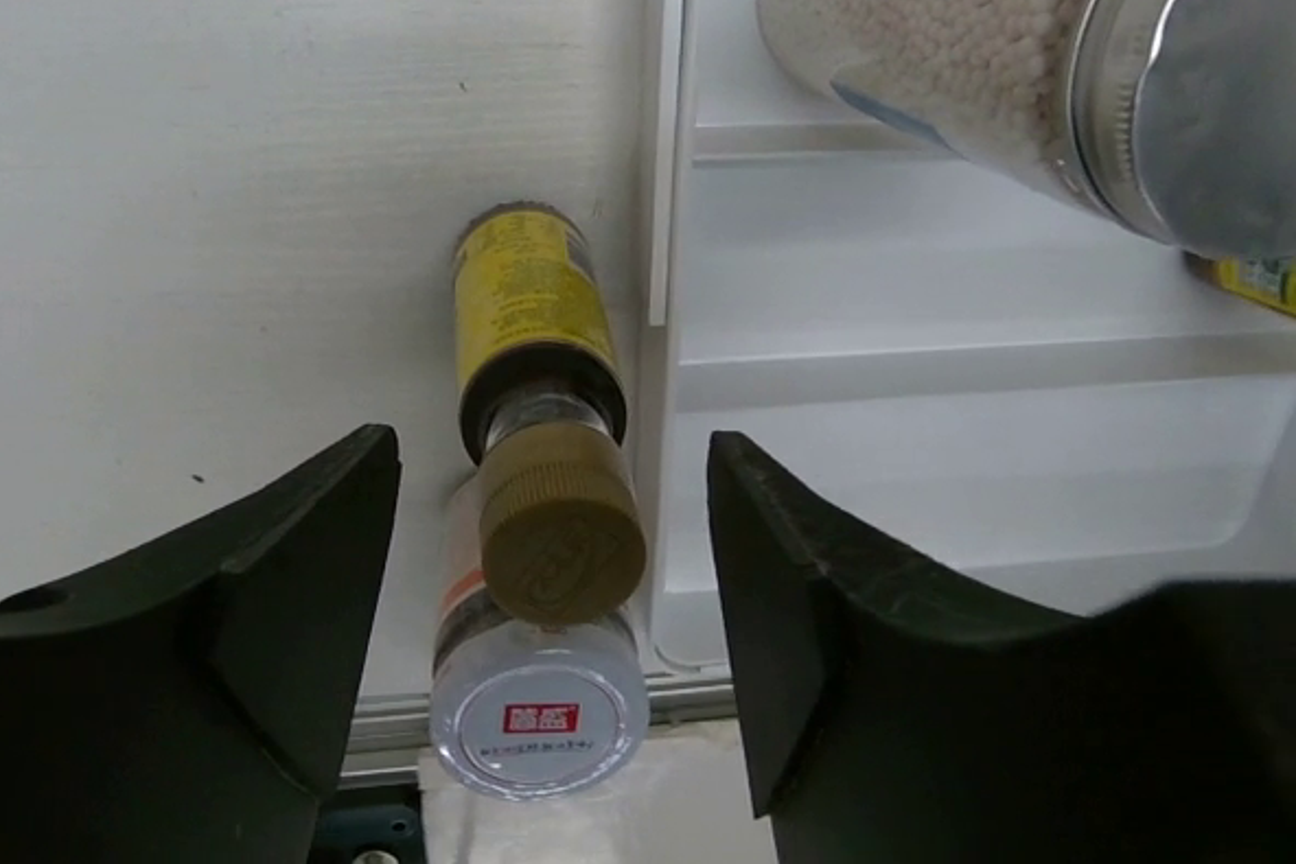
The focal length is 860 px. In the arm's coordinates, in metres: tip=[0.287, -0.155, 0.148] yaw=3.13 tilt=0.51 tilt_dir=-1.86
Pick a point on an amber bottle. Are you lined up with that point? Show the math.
Amber bottle: at (533, 344)
Going straight down, the gripper lands at: (548, 448)
Gap right in the image ~ 0.001 m
Gap up in the image ~ 0.005 m
Image right, in the arm's axes = (cos(yaw), sin(yaw)) = (cos(3.13), sin(3.13)) = (-1.000, 0.012)
Image up, in the arm's axes = (-sin(yaw), cos(yaw)) = (-0.012, -1.000)
Move = gap right * image right + gap up * image up = 0.001 * (-1.000, 0.012) + 0.005 * (-0.012, -1.000) = (-0.001, -0.005) m
Goal = tip + move = (0.287, -0.155) + (-0.001, -0.005) = (0.286, -0.160) m
Distance to move = sqrt((-0.001)**2 + (-0.005)**2) = 0.005 m
Lined up (within 0.02 m)? 0.005 < 0.02, so yes
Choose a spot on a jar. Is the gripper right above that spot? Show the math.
Jar: at (541, 720)
Going straight down, the gripper lands at: (548, 448)
Gap right in the image ~ 0.001 m
Gap up in the image ~ -0.111 m
Image right, in the arm's axes = (cos(yaw), sin(yaw)) = (cos(3.13), sin(3.13)) = (-1.000, 0.012)
Image up, in the arm's axes = (-sin(yaw), cos(yaw)) = (-0.012, -1.000)
Move = gap right * image right + gap up * image up = 0.001 * (-1.000, 0.012) + (-0.111) * (-0.012, -1.000) = (0.000, 0.111) m
Goal = tip + move = (0.287, -0.155) + (0.000, 0.111) = (0.287, -0.044) m
Distance to move = sqrt(0.000**2 + 0.111**2) = 0.111 m
Lined up (within 0.02 m)? 0.111 >= 0.02, so no
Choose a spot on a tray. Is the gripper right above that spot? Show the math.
Tray: at (900, 432)
Going straight down, the gripper lands at: (548, 448)
Gap right in the image ~ 0.144 m
Gap up in the image ~ -0.076 m
Image right, in the arm's axes = (cos(yaw), sin(yaw)) = (cos(3.13), sin(3.13)) = (-1.000, 0.012)
Image up, in the arm's axes = (-sin(yaw), cos(yaw)) = (-0.012, -1.000)
Move = gap right * image right + gap up * image up = 0.144 * (-1.000, 0.012) + (-0.076) * (-0.012, -1.000) = (-0.143, 0.078) m
Goal = tip + move = (0.287, -0.155) + (-0.143, 0.078) = (0.144, -0.077) m
Distance to move = sqrt((-0.143)**2 + 0.078**2) = 0.163 m
Lined up (within 0.02 m)? 0.163 >= 0.02, so no
